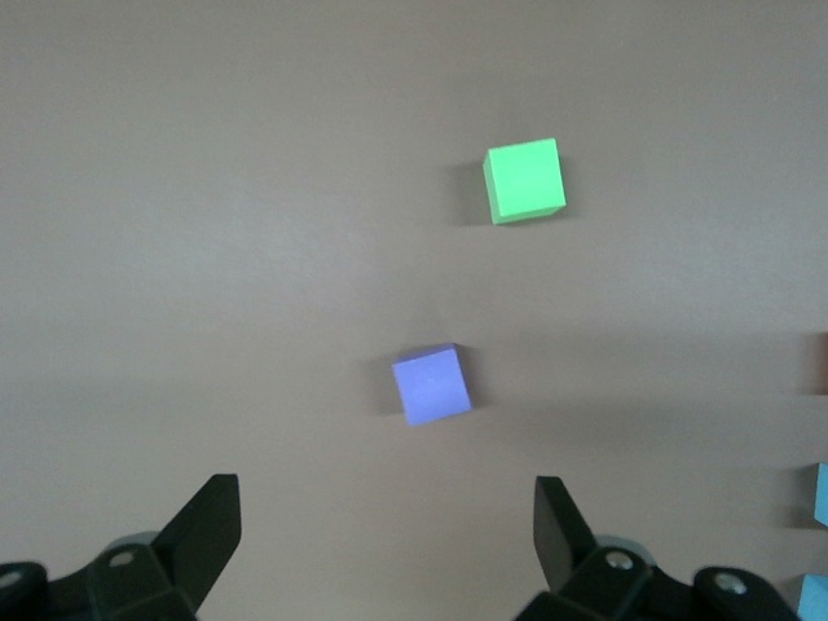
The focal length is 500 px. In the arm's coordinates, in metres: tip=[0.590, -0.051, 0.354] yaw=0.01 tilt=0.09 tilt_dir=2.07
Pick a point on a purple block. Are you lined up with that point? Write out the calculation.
Purple block: pixel (430, 375)
Spot straight below the gripper: (421, 379)
Gap right in the image ~ 0.008 m
Gap up in the image ~ 0.003 m
Image right, in the arm's axes = (cos(yaw), sin(yaw)) = (cos(0.01), sin(0.01)) = (1.000, 0.010)
Image up, in the arm's axes = (-sin(yaw), cos(yaw)) = (-0.010, 1.000)
Move = gap right * image right + gap up * image up = 0.008 * (1.000, 0.010) + 0.003 * (-0.010, 1.000) = (0.008, 0.003) m
New position = tip + move = (0.590, -0.051) + (0.008, 0.003) = (0.598, -0.048) m
Distance to move = sqrt(0.008**2 + 0.003**2) = 0.009 m
Lined up (within 0.02 m)? 0.009 < 0.02, so yes
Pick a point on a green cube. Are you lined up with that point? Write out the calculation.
Green cube: pixel (524, 184)
Spot straight below the gripper: (421, 379)
Gap right in the image ~ 0.097 m
Gap up in the image ~ 0.174 m
Image right, in the arm's axes = (cos(yaw), sin(yaw)) = (cos(0.01), sin(0.01)) = (1.000, 0.010)
Image up, in the arm's axes = (-sin(yaw), cos(yaw)) = (-0.010, 1.000)
Move = gap right * image right + gap up * image up = 0.097 * (1.000, 0.010) + 0.174 * (-0.010, 1.000) = (0.095, 0.175) m
New position = tip + move = (0.590, -0.051) + (0.095, 0.175) = (0.685, 0.124) m
Distance to move = sqrt(0.095**2 + 0.175**2) = 0.199 m
Lined up (within 0.02 m)? 0.199 >= 0.02, so no
